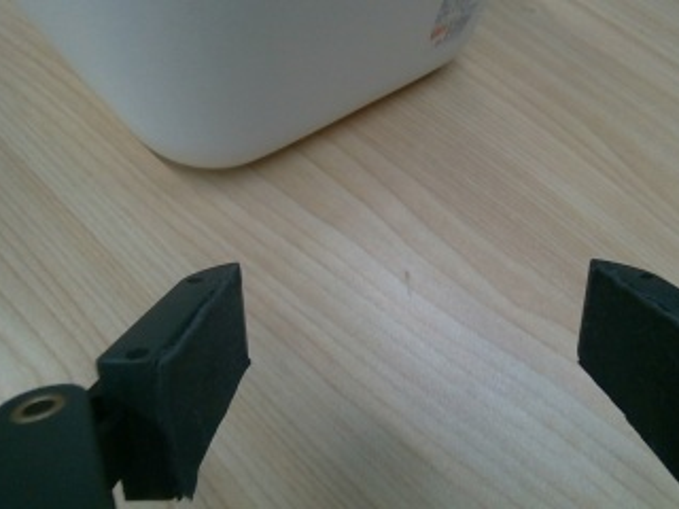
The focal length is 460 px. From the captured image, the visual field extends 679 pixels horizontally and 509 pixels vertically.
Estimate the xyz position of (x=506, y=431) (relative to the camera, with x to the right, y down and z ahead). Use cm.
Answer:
(5.4, 5.7, 14.5)

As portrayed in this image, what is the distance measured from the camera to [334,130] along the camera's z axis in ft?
0.647

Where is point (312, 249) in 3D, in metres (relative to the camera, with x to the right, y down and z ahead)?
(-0.009, -0.002, 0.168)

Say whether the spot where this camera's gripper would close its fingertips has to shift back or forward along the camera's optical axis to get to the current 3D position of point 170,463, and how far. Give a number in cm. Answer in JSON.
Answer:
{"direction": "back", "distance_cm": 5.2}

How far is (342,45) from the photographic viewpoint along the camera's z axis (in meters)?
0.148

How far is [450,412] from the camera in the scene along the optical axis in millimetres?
146

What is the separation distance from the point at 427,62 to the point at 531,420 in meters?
0.147

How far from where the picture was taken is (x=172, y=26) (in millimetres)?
114

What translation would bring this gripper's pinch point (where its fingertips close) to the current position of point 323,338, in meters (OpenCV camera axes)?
(-0.022, 0.021, 0.042)

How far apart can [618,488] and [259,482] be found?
0.112 meters

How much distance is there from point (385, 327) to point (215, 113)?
87 millimetres

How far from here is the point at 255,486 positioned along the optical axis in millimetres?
130

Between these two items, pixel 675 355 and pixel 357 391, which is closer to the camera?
pixel 675 355

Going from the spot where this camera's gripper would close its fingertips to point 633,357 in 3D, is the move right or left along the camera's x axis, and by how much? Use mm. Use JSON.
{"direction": "right", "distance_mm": 34}

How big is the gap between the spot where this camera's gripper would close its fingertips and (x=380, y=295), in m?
0.052

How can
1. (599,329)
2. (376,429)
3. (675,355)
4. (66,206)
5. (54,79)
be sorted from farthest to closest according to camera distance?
(54,79), (66,206), (376,429), (599,329), (675,355)

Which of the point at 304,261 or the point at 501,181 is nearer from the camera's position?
the point at 304,261

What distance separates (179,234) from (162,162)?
0.108 feet

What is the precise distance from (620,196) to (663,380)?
15.9 cm

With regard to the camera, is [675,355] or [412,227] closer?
[675,355]

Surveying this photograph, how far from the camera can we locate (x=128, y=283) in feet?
0.505

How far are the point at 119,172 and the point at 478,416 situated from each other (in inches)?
5.98

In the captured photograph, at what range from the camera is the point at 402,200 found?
184 mm

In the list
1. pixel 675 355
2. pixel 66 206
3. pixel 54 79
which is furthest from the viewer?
pixel 54 79

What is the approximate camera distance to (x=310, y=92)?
0.157 metres

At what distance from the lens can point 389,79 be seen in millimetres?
185

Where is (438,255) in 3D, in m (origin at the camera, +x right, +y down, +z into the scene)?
(0.038, 0.000, 0.174)
